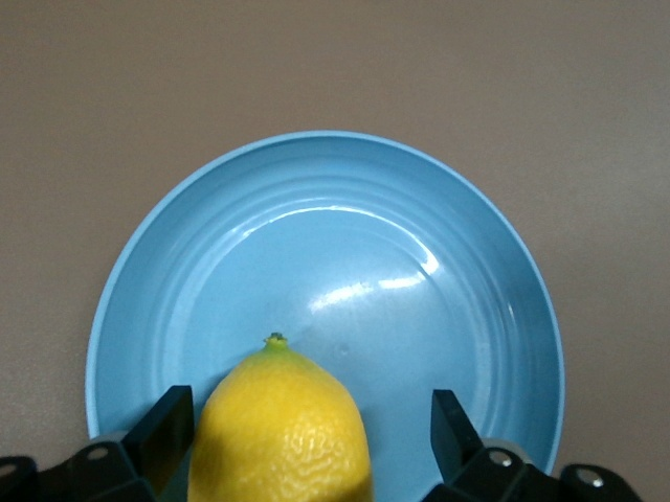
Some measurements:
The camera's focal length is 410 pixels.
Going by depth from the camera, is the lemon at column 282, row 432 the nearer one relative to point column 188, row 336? Yes.
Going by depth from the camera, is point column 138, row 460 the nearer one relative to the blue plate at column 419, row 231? Yes.
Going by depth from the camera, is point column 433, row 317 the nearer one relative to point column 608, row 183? Yes.
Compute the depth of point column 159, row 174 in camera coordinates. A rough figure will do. 19 cm.
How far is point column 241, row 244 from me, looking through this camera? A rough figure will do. 18 cm.
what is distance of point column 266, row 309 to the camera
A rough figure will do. 18 cm.
